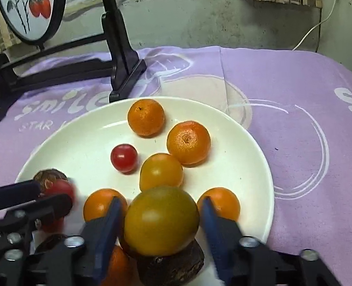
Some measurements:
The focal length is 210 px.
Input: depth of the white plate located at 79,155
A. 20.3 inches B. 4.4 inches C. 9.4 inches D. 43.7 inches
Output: C.
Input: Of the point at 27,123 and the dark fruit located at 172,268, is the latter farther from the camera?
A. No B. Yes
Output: A.
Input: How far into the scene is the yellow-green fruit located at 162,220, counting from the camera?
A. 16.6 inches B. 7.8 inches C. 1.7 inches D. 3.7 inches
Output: D.
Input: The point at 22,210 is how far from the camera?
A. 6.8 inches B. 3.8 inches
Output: B.
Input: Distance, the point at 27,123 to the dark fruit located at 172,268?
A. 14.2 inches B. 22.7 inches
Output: A.
